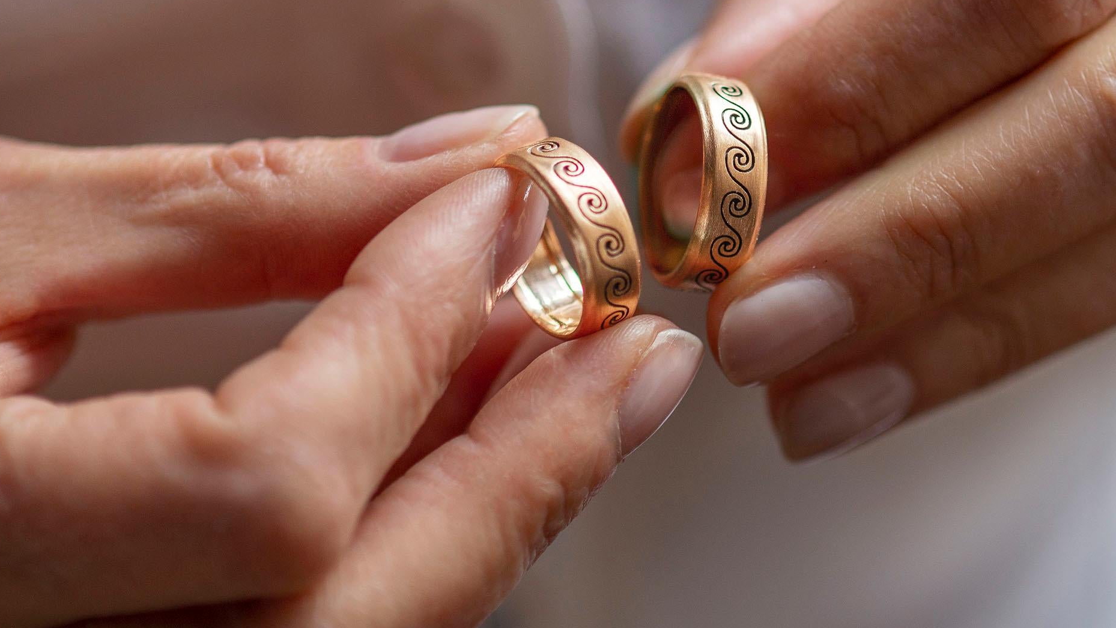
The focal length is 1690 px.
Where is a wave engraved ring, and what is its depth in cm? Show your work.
Position in the image: (577, 243)
Edges: (559, 138), (591, 332)
Apparent size = sqrt((591 - 559)^2 + (332 - 138)^2) = 197 px
Physical size ≈ 1.9 cm
Distance from the camera = focal length * physical size / apparent size = 1690 * 1.9 / 197 = 16.3 cm
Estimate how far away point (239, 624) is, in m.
0.14
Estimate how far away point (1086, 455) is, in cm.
24.6
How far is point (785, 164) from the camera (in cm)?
17.7
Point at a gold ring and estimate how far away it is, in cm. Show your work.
Position in the image: (718, 182)
Edges: (698, 286), (714, 77)
Apparent size = sqrt((714 - 698)^2 + (286 - 77)^2) = 210 px
Physical size ≈ 2.1 cm
Distance from the camera = focal length * physical size / apparent size = 1690 * 2.1 / 210 = 16.9 cm
